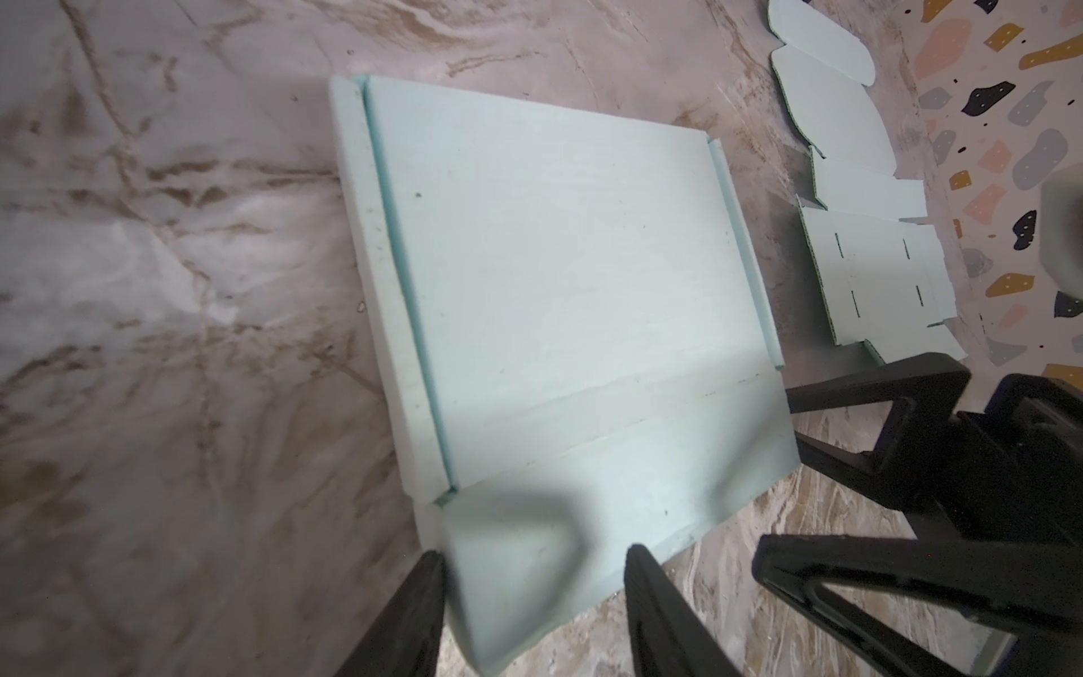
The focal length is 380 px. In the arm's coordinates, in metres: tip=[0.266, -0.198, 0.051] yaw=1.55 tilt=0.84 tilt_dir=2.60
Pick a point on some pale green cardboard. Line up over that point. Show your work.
Pale green cardboard: at (556, 264)
Going straight down, the gripper lands at: (527, 573)
Gap right in the picture ≈ 0.008 m
Gap up in the picture ≈ 0.080 m
Picture right, in the arm's axes = (cos(yaw), sin(yaw)) = (cos(1.55), sin(1.55)) = (0.021, 1.000)
Picture up, in the arm's axes = (-sin(yaw), cos(yaw)) = (-1.000, 0.021)
Move = gap right × picture right + gap up × picture up = 0.008 × (0.021, 1.000) + 0.080 × (-1.000, 0.021) = (-0.080, 0.010) m
Target = tip + move = (0.266, -0.198) + (-0.080, 0.010) = (0.186, -0.188) m
Length of the move = √((-0.080)² + 0.010²) = 0.081 m
Already lined up (within 0.02 m)? 0.081 ≥ 0.02, so no
